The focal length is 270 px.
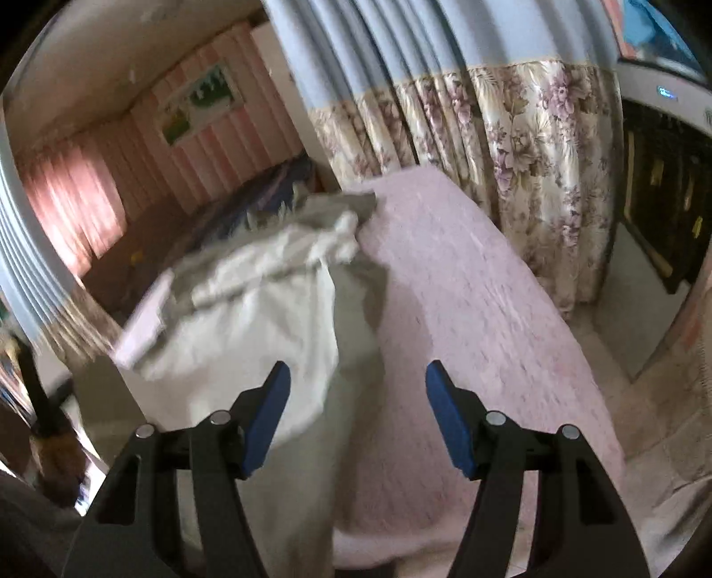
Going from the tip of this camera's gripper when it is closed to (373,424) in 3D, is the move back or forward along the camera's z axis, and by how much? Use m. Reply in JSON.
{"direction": "forward", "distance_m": 0.087}

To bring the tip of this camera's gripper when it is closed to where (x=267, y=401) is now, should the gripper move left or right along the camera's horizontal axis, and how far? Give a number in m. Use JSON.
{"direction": "left", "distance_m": 0.032}

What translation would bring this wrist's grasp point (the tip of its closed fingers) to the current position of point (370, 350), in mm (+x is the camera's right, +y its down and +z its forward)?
(11, 15, 111)

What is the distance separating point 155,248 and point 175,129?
1719 millimetres

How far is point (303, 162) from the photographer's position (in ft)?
8.188

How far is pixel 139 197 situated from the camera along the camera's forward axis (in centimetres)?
264.8

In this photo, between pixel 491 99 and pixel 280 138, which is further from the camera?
pixel 280 138

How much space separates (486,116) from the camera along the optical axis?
20.55 inches

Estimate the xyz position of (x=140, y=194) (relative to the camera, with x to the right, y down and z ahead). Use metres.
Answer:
(-2.938, -1.338, 2.688)

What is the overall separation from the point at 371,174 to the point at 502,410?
66.5 centimetres

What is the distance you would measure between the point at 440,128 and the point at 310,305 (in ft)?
1.883

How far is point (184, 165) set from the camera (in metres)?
2.954

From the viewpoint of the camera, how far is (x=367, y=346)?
245 mm

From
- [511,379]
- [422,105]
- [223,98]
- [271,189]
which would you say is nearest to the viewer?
[511,379]

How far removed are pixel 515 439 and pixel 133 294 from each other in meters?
2.688

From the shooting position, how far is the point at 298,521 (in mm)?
161

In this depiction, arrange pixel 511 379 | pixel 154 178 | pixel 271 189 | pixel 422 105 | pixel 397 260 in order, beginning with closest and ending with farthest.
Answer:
pixel 511 379 → pixel 397 260 → pixel 422 105 → pixel 271 189 → pixel 154 178

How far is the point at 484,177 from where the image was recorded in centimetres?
65.4

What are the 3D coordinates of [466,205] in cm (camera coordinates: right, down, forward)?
(18.8, -14.8, 42.7)

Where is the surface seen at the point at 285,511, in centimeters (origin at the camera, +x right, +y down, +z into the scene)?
(-5.9, 18.2, 16.7)

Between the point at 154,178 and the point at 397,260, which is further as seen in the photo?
the point at 154,178

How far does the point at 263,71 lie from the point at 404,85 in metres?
3.020

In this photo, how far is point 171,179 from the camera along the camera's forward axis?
120.05 inches

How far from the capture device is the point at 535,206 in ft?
2.272

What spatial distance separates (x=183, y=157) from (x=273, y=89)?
1.547m

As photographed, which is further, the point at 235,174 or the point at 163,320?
the point at 235,174

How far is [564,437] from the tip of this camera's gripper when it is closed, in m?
0.096
